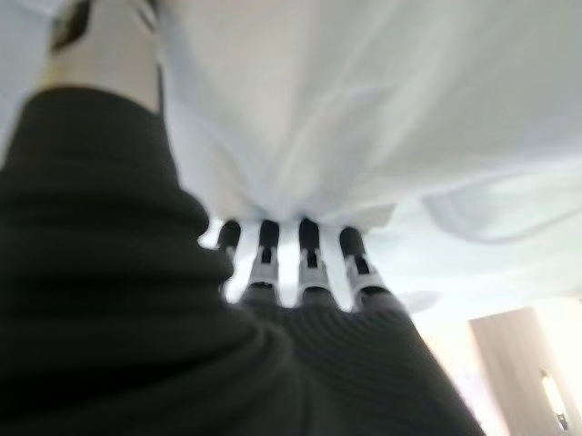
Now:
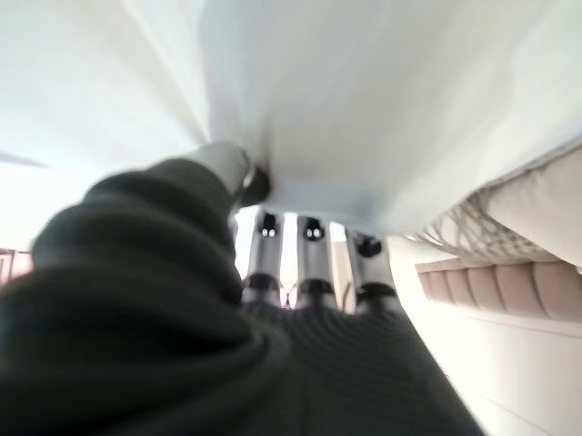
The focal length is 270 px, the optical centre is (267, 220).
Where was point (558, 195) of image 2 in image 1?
out of view
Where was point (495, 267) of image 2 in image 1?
out of view
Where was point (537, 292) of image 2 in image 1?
out of view
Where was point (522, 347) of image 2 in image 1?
out of view
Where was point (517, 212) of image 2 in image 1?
out of view
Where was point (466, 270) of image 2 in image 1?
out of view
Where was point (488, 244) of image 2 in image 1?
out of view
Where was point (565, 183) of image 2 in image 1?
out of view
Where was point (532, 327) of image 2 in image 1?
out of view
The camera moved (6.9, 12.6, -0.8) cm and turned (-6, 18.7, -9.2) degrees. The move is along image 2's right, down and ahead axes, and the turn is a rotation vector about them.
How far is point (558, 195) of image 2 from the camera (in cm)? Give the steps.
Same point in image 1: out of view, so can't triangulate
Depth ≈ 53.2 cm
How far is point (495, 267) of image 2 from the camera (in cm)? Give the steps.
Same point in image 1: out of view, so can't triangulate
Depth ≈ 110.4 cm
